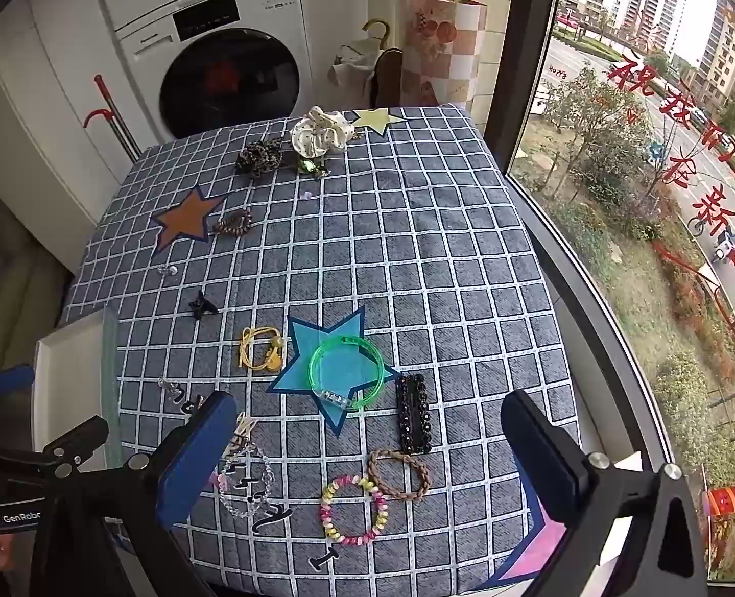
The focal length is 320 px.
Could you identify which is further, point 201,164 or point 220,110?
point 220,110

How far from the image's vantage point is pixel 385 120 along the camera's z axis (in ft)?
1.789

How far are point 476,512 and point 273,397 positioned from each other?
9.56 inches

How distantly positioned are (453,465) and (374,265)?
0.246 metres

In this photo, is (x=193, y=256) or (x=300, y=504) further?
(x=193, y=256)

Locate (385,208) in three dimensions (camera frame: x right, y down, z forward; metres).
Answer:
(0.026, -0.127, 0.429)

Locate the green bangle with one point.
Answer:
(346, 373)

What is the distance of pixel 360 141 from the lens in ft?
1.685

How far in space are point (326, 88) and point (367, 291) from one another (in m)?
0.991

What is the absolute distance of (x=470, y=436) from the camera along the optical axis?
0.283 metres

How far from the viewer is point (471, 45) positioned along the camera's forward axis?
19.86 inches

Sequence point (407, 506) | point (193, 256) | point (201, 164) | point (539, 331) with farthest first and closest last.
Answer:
point (201, 164) → point (193, 256) → point (539, 331) → point (407, 506)

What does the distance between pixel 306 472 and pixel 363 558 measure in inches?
4.25

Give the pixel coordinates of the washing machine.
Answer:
(213, 53)

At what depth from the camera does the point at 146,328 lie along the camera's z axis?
35.4cm

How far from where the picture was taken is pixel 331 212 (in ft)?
1.400

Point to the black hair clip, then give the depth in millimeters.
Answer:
(413, 412), 295 millimeters

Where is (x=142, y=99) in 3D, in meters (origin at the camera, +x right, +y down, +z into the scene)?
(-0.779, -0.699, 0.716)

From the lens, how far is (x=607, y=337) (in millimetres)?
699

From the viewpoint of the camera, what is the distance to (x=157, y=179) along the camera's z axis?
0.514m
